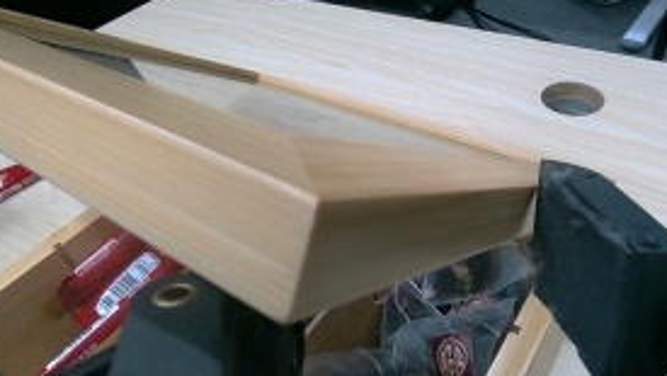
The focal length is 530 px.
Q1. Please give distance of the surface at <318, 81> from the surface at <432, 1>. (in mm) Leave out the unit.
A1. 1486

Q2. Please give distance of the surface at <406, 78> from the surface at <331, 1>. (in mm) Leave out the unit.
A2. 1641

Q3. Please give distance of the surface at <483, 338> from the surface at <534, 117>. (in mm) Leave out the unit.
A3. 254

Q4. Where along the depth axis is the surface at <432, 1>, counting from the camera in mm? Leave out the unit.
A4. 1816

